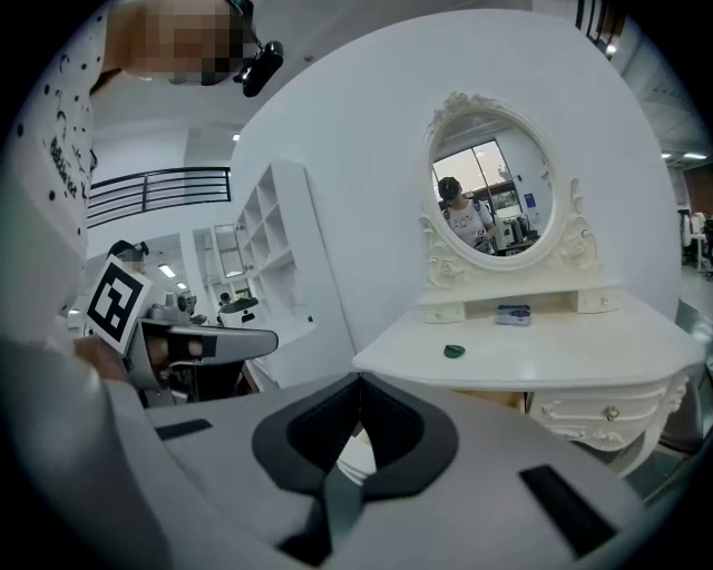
- range to the spot at pixel <351, 266>: 102 centimeters
- sensor-to-spot at pixel <505, 362> distance: 29 centimeters
- the small box at <513, 316> distance to camera: 43 centimeters
- camera-to-spot at pixel <296, 312> distance: 156 centimeters
